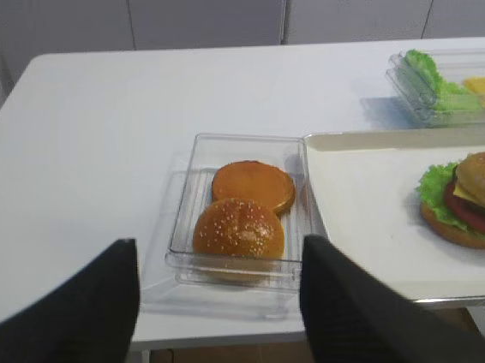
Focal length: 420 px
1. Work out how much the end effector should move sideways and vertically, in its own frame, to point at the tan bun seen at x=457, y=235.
right: 244 millimetres, down: 132 millimetres
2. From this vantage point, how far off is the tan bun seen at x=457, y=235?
around 425 millimetres
